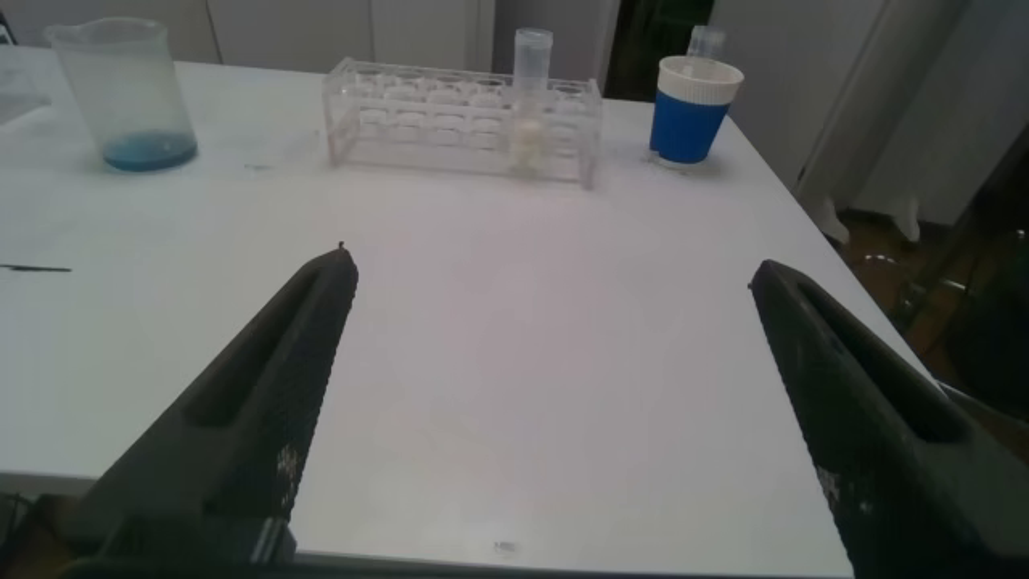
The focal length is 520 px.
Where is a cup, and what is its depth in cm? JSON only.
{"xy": [698, 81], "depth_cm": 45.7}
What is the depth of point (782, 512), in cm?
24.7
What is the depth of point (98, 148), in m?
0.44
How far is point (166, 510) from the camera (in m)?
0.06
